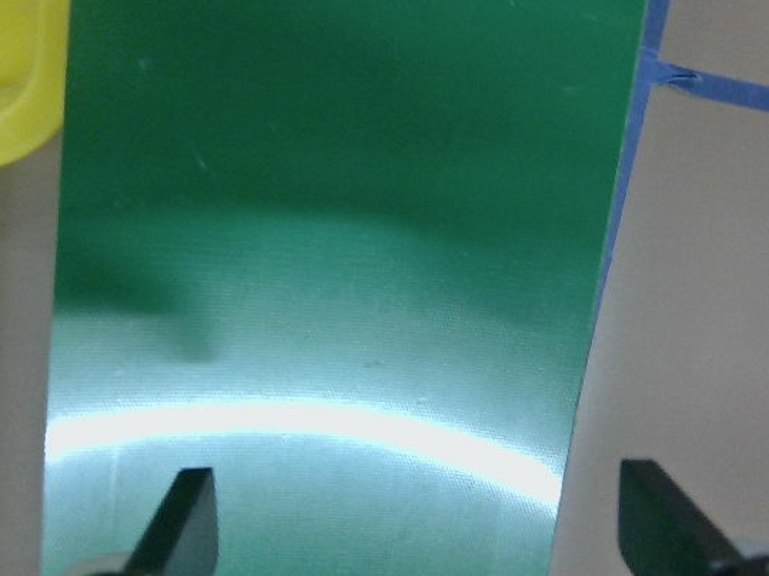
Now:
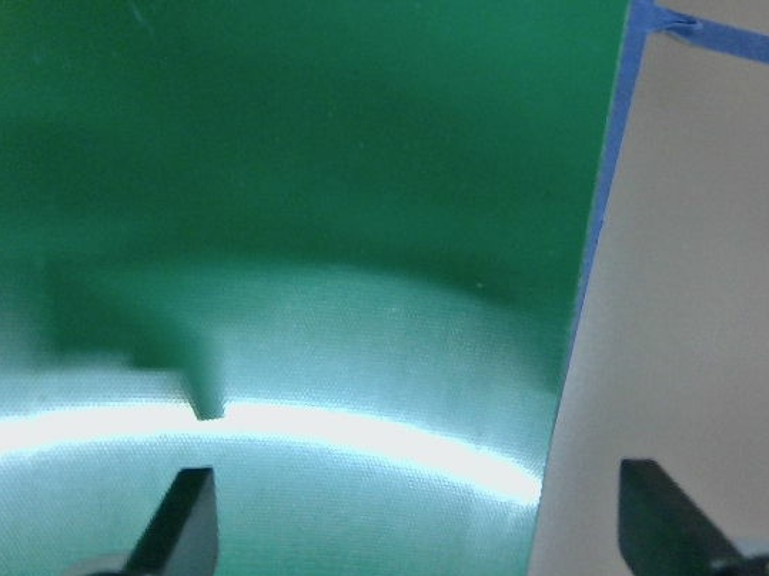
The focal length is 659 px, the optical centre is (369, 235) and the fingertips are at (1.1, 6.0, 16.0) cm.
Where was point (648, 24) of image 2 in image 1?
[652, 78]
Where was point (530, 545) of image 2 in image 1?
[551, 546]
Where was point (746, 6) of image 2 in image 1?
[744, 59]
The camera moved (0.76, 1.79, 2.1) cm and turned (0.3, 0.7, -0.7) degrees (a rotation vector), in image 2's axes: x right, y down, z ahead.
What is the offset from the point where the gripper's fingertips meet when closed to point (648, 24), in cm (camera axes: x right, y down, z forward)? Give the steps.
Same point in image 1: (652, 78)
Lens distortion: small
Without the rotation = (652, 78) rotated by (-0.3, -0.7, 0.7) degrees = (644, 86)
Disparity in y = 86 − 24 = 62 px
Pixels from centre = 86 − 235 = -149 px
Depth = (focal length × move down − pixels from centre × move ahead) / disparity = (659 × 1.79 − (-149) × 2.1) / 62 = (1179.61 − (-312.9)) / 62 = 1492.51 / 62 = 24.1 cm
Right of the camera = (x − centre x) × depth / focal length = (648 − 369) × 24.1 / 659 = 10.2 cm
Down from the camera = (y − centre y) × depth / focal length = (24 − 235) × 24.1 / 659 = -7.7 cm
From the fingertips = (right, down, depth) − fingertips = (10.2, -7.7, 24.1) − (1.1, 6.0, 16.0) = (9.1, -13.7, 8.1) cm
Would closing now pinch that exact spot? no
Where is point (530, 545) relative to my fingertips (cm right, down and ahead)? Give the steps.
Same point in image 1: (551, 546)
Lens distortion: small
Without the rotation = (551, 546) rotated by (-0.3, -0.7, 0.7) degrees = (539, 551)
Disparity in x = 539 − 530 = 9 px, too small to triangulate
Depth ≈ 18.4 cm
Right of the camera = (x − centre x) × depth / focal length = (530 − 369) × 18.4 / 659 = 4.5 cm
Down from the camera = (y − centre y) × depth / focal length = (545 − 235) × 18.4 / 659 = 8.7 cm
From the fingertips = (right, down, depth) − fingertips = (4.5, 8.7, 18.4) − (1.1, 6.0, 16.0) = (3.4, 2.7, 2.4) cm
Would closing now pinch that exact spot? no
